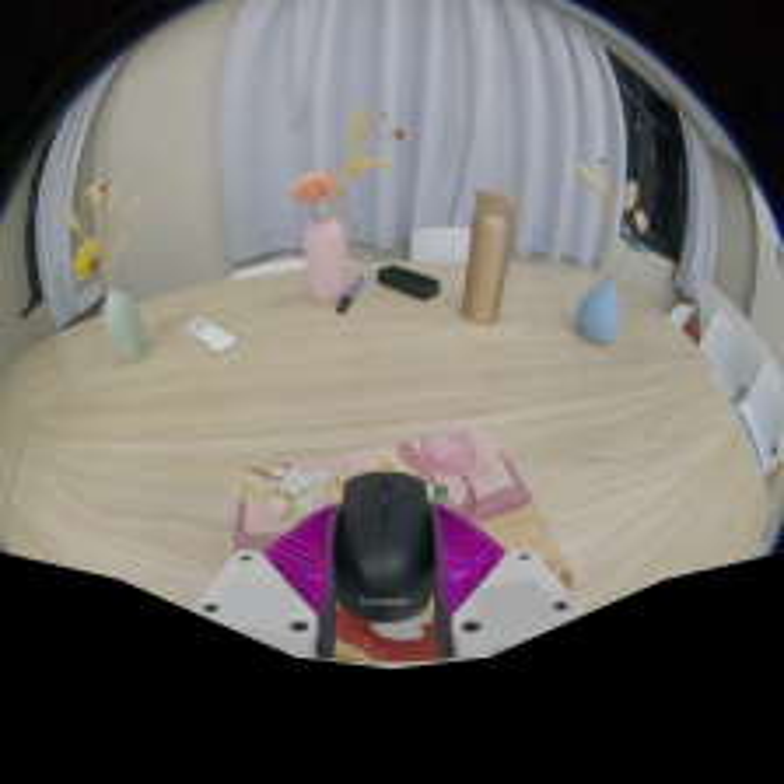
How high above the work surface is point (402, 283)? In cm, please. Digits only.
2.1
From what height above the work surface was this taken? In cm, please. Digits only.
23.6
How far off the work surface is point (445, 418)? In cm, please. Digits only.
0.0
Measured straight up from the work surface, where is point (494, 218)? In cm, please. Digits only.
17.7
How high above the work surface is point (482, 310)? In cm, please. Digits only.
2.6
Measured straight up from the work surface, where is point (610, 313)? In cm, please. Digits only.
7.2
